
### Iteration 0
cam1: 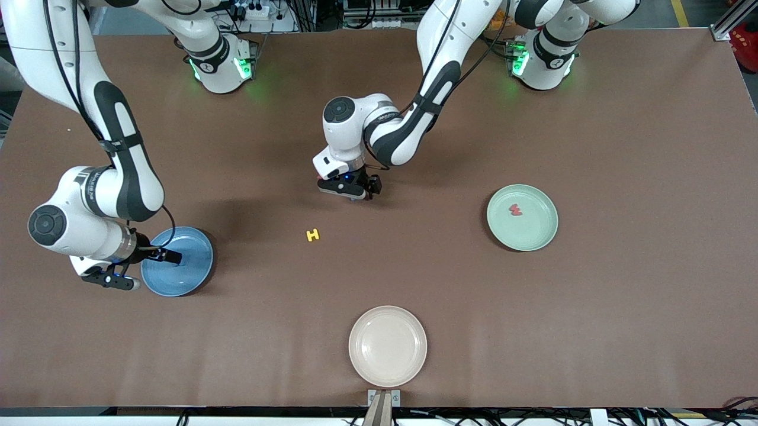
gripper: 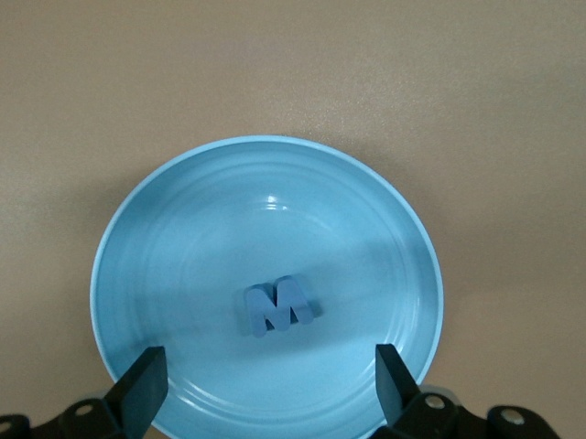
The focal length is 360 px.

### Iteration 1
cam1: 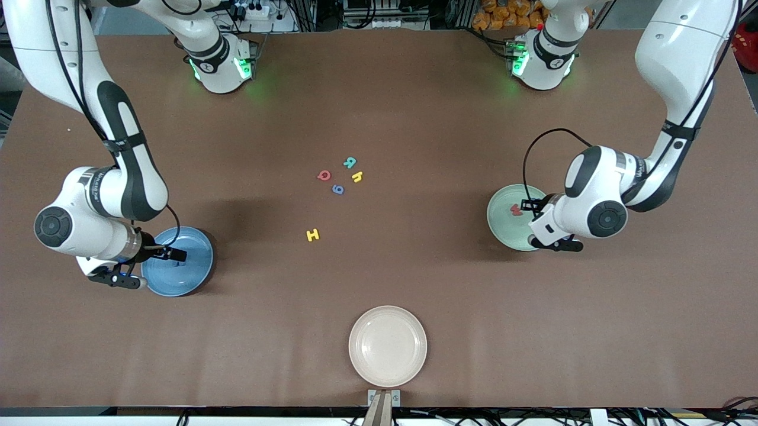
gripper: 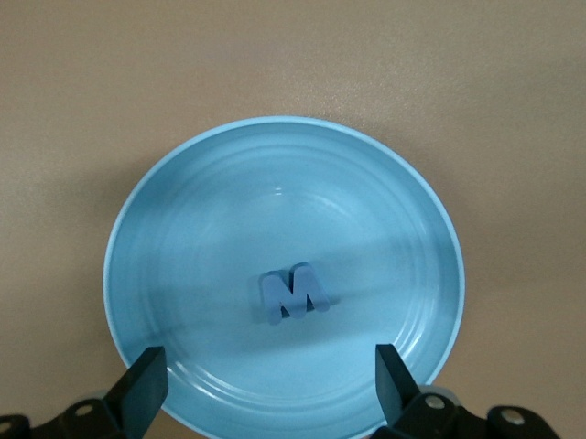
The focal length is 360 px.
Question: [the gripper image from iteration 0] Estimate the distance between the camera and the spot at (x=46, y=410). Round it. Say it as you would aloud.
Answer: Nine inches

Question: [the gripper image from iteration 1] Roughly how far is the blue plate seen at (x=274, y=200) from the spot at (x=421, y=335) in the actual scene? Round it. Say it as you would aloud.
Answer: Five inches

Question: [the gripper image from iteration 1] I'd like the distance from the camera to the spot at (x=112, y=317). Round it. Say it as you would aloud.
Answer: Eight inches

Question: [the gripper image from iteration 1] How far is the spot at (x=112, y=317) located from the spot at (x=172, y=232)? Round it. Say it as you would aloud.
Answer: Two inches

